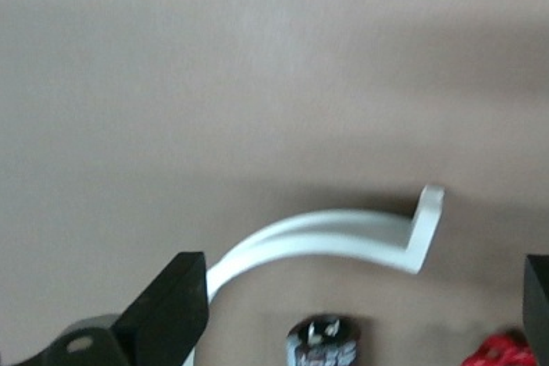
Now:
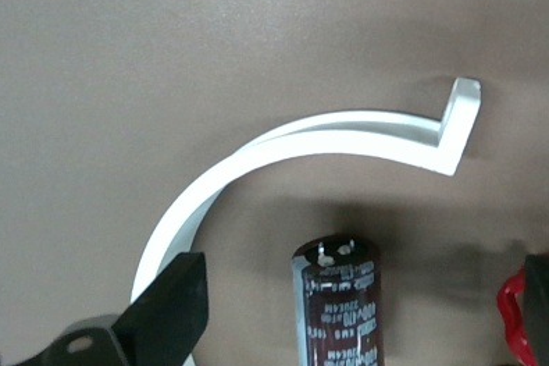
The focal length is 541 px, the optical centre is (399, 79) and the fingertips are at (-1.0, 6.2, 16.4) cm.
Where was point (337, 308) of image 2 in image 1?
out of view
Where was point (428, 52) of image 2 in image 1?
[400, 160]
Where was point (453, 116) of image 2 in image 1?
[418, 225]
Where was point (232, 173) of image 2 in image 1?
[235, 269]
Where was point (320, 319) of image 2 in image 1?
out of view
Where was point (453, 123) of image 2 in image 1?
[418, 231]
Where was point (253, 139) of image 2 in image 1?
[252, 235]
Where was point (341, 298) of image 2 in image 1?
out of view
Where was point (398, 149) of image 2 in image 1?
[373, 250]
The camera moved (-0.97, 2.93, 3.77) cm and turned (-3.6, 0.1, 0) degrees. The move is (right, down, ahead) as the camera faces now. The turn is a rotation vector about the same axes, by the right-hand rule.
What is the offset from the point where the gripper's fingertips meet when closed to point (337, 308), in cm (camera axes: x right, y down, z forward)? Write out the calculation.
Same point in image 1: out of view, so can't triangulate
Depth by eye: about 17.2 cm
Right of the camera = (x - centre x) * depth / focal length = (337 - 399) * 17.2 / 541 = -2.0 cm
Down from the camera = (y - centre y) * depth / focal length = (308 - 79) * 17.2 / 541 = 7.3 cm
From the fingertips = (right, down, depth) - fingertips = (-2.0, 7.3, 17.2) - (-1.0, 6.2, 16.4) = (-1.0, 1.1, 0.8) cm
Between the fingers? maybe
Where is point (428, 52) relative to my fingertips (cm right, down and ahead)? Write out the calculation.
Same point in image 1: (400, 160)
Lens distortion: small
With the camera's turn undone = (400, 160) rotated by (3.6, -0.1, 0) degrees = (399, 126)
Parallax in y = 126 - 52 = 74 px
Pixels from centre = 126 - 79 = 47 px
Depth = (focal length * move down - pixels from centre * move ahead) / parallax = (541 * 2.93 - 47 * 3.77) / 74 = (1585.13 - 177.19) / 74 = 1407.94 / 74 = 19.0 cm
Right of the camera = (x - centre x) * depth / focal length = (428 - 399) * 19.0 / 541 = 1.0 cm
Down from the camera = (y - centre y) * depth / focal length = (52 - 79) * 19.0 / 541 = -0.9 cm
From the fingertips = (right, down, depth) - fingertips = (1.0, -0.9, 19.0) - (-1.0, 6.2, 16.4) = (2.0, -7.1, 2.6) cm
Between the fingers? no
